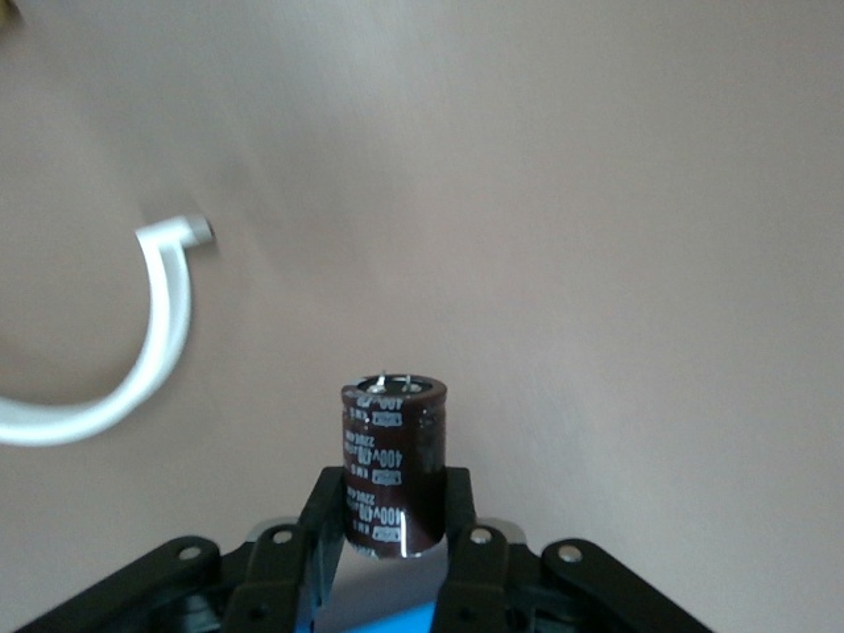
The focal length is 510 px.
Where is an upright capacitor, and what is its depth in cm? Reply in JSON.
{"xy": [392, 456], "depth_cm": 13.5}
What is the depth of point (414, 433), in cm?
13.6
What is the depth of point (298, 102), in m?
0.255
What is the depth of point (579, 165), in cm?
26.6
